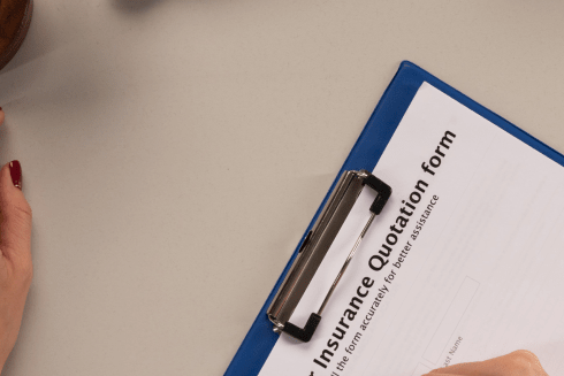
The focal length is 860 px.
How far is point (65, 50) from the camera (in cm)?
50.8
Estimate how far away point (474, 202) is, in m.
0.502
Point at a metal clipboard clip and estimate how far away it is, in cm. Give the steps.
Location: (319, 251)
Opposite edges: (277, 331), (367, 173)
Size in the image = sqrt((367 - 277)**2 + (331 - 173)**2) = 182 px
Physical size ~ 10.4 cm
Distance = focal length * physical size / size in the image = 860 * 10.4 / 182 = 49.1 cm
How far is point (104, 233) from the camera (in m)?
0.503
